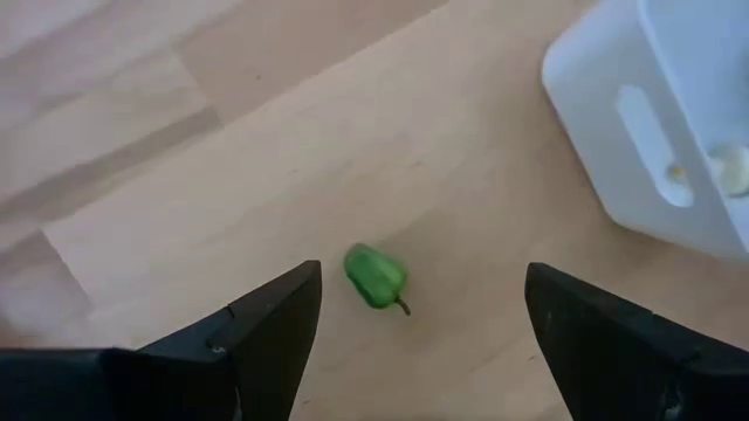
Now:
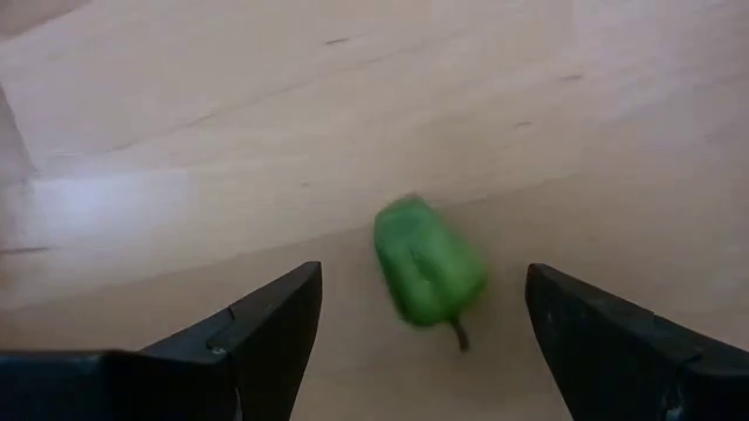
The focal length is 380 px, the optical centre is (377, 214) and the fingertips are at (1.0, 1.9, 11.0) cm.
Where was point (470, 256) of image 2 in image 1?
[397, 263]
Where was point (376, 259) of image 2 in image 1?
[349, 281]
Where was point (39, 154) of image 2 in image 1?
[94, 293]
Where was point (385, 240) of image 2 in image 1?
[353, 270]
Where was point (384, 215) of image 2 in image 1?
[348, 258]
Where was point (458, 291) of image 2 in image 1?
[395, 284]
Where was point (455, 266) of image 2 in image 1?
[391, 270]
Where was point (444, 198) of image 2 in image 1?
[374, 237]
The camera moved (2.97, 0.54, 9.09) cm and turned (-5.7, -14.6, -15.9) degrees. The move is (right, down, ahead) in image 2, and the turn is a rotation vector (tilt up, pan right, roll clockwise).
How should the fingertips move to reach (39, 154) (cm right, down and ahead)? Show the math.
Same point in image 1: (94, 293)
Lens distortion: small
With the camera's turn undone = (94, 293) rotated by (5.7, 14.6, 15.9) degrees = (219, 190)
Parallax in x = 219 − 39 = 180 px
Pixels from centre = 219 − 377 = -158 px
Depth = (focal length × move right − pixels from centre × move ahead) / parallax = (380 × 2.97 − (-158) × 9.09) / 180 = (1128.6 − (-1436.22)) / 180 = 2564.82 / 180 = 14.2 cm
Right of the camera ≈ -12.8 cm
Down from the camera ≈ -2.3 cm
From the fingertips = (right, down, depth) − fingertips = (-12.8, -2.3, 14.2) − (1.0, 1.9, 11.0) = (-13.8, -4.2, 3.2) cm
Between the fingers? no
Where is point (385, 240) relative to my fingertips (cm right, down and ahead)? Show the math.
Same point in image 1: (353, 270)
Lens distortion: small
With the camera's turn undone = (353, 270) rotated by (5.7, 14.6, 15.9) degrees = (440, 237)
Parallax in x = 440 − 385 = 55 px
Pixels from centre = 440 − 377 = 63 px
Depth = (focal length × move right − pixels from centre × move ahead) / parallax = (380 × 2.97 − 63 × 9.09) / 55 = (1128.6 − 572.67) / 55 = 555.93 / 55 = 10.1 cm
Right of the camera = (x − centre x) × depth / focal length = (385 − 377) × 10.1 / 380 = 0.2 cm
Down from the camera = (y − centre y) × depth / focal length = (240 − 214) × 10.1 / 380 = 0.7 cm
From the fingertips = (right, down, depth) − fingertips = (0.2, 0.7, 10.1) − (1.0, 1.9, 11.0) = (-0.8, -1.2, -0.9) cm
Between the fingers? maybe
